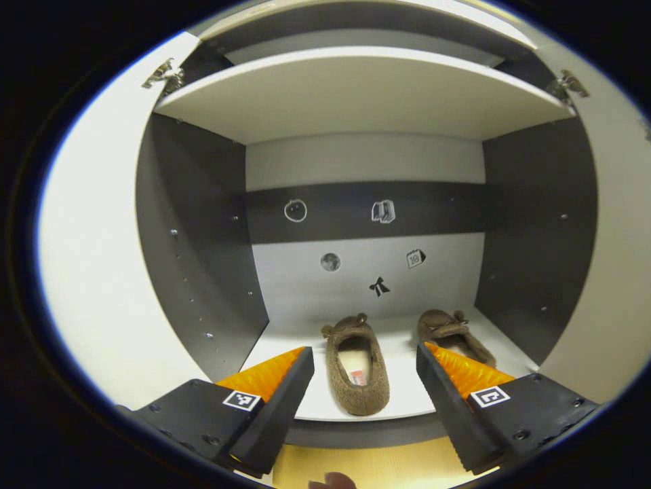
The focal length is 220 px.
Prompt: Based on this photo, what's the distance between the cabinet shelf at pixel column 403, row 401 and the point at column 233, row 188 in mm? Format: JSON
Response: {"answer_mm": 471}

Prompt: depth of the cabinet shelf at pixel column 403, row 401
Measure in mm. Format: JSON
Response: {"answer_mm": 208}

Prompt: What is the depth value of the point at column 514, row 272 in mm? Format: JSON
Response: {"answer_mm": 270}

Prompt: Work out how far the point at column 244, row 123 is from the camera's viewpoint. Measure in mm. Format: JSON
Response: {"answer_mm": 276}

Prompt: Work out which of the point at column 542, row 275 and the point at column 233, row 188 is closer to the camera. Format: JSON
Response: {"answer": "point at column 542, row 275"}

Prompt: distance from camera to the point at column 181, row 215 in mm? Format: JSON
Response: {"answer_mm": 223}

